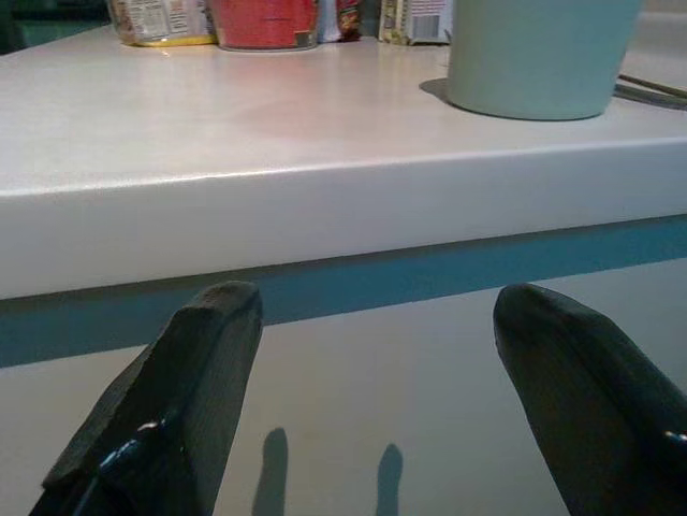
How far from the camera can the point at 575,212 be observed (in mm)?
175

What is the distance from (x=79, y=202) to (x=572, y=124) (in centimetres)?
19.5

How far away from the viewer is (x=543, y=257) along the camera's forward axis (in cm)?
20.5

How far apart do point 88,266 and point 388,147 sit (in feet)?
0.347

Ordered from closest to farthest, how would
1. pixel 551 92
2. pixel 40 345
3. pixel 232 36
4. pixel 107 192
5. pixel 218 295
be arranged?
pixel 218 295, pixel 107 192, pixel 40 345, pixel 551 92, pixel 232 36

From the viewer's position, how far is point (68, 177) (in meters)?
0.131

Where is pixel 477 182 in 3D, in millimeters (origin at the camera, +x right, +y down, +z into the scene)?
(47, -25, 155)

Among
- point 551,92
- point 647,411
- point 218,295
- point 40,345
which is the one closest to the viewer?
point 647,411

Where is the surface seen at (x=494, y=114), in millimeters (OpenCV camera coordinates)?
(69, -64, 202)

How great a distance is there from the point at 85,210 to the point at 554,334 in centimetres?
12.5

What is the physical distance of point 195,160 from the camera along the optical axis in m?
0.145

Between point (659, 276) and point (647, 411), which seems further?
point (659, 276)

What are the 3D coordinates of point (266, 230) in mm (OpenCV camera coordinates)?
(-26, -7, 142)

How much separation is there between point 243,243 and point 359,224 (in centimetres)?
4.0

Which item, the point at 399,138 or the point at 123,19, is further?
the point at 123,19

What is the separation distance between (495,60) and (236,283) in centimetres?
15.9

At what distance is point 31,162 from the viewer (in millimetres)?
144

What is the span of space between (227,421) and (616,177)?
0.564 ft

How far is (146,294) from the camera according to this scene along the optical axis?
0.513 feet

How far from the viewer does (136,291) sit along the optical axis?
155 millimetres

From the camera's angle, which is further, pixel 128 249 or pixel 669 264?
pixel 669 264

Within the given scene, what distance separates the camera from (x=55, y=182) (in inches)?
5.01

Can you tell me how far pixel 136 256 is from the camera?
0.133 m
